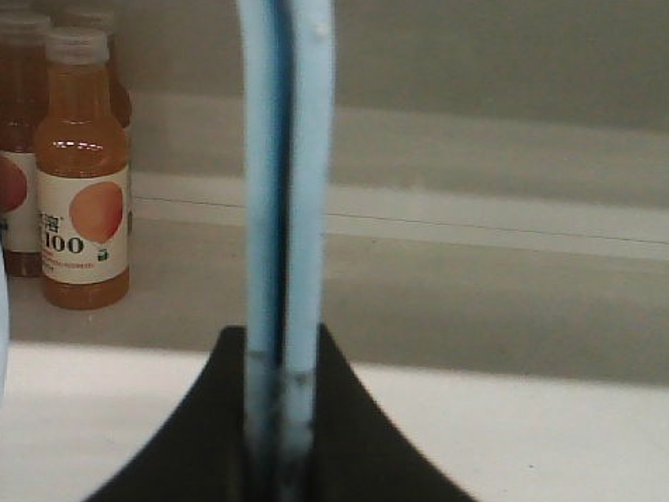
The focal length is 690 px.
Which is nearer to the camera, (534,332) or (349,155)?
(534,332)

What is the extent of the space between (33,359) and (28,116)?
6.55 inches

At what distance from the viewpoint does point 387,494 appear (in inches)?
3.03

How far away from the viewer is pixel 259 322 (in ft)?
0.30

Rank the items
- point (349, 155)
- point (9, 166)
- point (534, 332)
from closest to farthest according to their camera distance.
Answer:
point (9, 166) < point (534, 332) < point (349, 155)

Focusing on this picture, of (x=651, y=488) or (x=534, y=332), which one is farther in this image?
(x=534, y=332)

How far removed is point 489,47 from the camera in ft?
1.88

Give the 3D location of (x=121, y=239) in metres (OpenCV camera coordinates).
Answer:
(-0.154, -0.008, 0.492)

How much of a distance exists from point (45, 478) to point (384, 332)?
0.829 feet

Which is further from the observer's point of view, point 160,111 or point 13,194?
point 160,111

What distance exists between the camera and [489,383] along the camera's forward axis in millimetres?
483

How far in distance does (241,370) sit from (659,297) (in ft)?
1.88

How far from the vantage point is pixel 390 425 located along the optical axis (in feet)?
0.31

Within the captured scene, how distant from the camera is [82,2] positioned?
1.710ft

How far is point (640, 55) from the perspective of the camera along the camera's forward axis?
59.9 cm

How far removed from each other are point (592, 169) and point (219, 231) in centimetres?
34.4

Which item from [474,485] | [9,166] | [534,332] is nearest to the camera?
[474,485]

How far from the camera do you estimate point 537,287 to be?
59.8 centimetres

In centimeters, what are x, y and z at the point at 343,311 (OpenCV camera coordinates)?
(0.6, 4.6, 53.4)

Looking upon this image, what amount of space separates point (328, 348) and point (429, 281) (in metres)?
0.47

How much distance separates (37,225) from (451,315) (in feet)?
1.04

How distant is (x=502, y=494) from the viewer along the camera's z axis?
1.317 ft

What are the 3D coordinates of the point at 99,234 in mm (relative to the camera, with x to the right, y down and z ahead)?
(-164, -11, 472)
